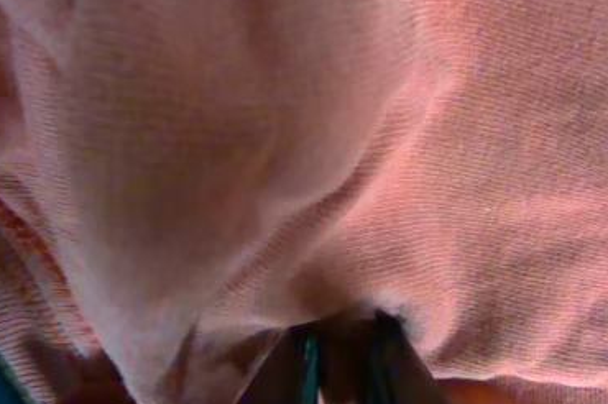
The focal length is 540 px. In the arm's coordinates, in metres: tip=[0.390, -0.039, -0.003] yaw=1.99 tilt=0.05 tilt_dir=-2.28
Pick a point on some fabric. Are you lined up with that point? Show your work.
Fabric: at (562, 107)
Spot straight below the gripper: (343, 345)
Gap right in the picture ≈ 0.032 m
Gap up in the picture ≈ 0.045 m
Picture right, in the arm's axes = (cos(yaw), sin(yaw)) = (cos(1.99), sin(1.99)) = (-0.407, 0.913)
Picture up, in the arm's axes = (-sin(yaw), cos(yaw)) = (-0.913, -0.407)
Move = gap right × picture right + gap up × picture up = 0.032 × (-0.407, 0.913) + 0.045 × (-0.913, -0.407) = (-0.054, 0.011) m
Target = tip + move = (0.390, -0.039) + (-0.054, 0.011) = (0.336, -0.028) m
Distance to move = √((-0.054)² + 0.011²) = 0.055 m
Lined up (within 0.02 m)? 0.055 ≥ 0.02, so no
